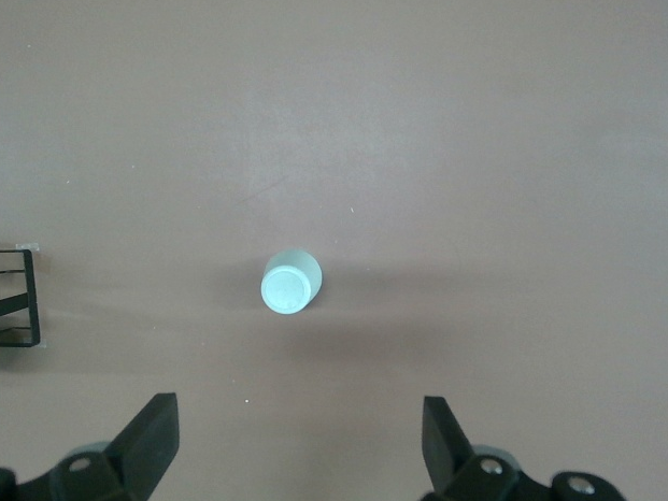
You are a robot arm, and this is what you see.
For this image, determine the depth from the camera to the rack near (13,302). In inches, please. It's 20.3 inches away.
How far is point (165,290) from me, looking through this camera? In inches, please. The depth is 21.8 inches.
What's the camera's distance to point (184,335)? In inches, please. About 22.1 inches.
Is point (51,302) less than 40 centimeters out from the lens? No
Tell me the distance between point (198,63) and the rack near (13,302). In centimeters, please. 37.9 centimeters
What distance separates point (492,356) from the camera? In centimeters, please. Its depth is about 56.0 centimeters.
